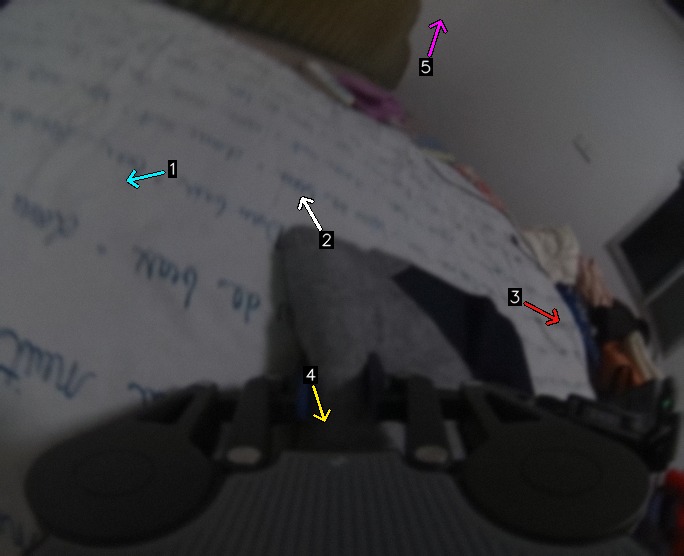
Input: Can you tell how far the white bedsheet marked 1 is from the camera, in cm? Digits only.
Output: 14.0
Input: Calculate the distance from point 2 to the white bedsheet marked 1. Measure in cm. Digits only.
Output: 13.0
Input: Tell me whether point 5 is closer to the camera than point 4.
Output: no
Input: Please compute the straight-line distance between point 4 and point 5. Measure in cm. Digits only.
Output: 220.1
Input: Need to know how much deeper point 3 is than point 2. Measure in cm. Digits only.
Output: 27.6
